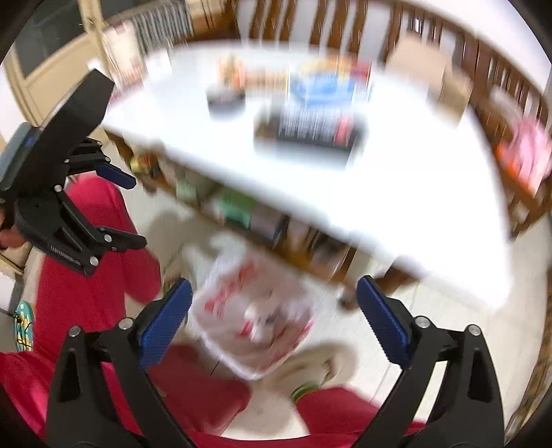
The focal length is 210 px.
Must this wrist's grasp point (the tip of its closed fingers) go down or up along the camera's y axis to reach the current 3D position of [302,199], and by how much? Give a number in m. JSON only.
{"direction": "up", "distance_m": 0.055}

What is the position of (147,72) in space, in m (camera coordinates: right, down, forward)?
(-0.374, -0.431, 0.416)

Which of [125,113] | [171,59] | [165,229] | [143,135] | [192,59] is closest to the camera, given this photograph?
[143,135]

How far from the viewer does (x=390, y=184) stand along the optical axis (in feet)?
0.582

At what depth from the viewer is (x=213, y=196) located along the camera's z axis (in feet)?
1.889

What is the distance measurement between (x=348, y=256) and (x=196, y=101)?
45.5cm

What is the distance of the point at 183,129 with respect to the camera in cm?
23.5

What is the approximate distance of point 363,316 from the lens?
0.578 m

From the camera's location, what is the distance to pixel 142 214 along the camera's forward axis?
788 millimetres

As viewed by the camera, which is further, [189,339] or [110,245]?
[189,339]

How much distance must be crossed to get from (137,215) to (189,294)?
882 mm

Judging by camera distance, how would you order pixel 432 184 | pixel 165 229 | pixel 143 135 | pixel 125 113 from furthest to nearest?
pixel 165 229 → pixel 125 113 → pixel 143 135 → pixel 432 184

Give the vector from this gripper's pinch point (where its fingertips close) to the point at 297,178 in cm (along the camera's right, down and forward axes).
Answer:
(1.8, -7.4, 5.5)

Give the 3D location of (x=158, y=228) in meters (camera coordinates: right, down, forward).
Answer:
(-0.465, 0.029, 0.752)

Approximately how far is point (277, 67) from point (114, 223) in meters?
0.411

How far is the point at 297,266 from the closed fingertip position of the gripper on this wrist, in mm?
377

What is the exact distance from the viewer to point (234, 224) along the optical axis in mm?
536

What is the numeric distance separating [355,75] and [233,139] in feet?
0.856

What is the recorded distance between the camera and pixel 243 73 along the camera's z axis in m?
0.268

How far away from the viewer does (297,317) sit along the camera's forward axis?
45.4cm

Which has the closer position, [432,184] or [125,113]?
[432,184]

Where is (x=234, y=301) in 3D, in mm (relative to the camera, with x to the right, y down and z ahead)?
(-112, 215, 532)

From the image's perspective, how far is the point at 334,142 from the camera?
169 mm

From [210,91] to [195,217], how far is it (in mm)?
588

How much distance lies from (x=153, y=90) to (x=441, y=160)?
519mm

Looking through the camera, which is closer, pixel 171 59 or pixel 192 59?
pixel 192 59

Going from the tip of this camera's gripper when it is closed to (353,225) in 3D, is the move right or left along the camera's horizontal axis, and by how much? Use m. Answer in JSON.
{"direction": "right", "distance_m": 0.060}
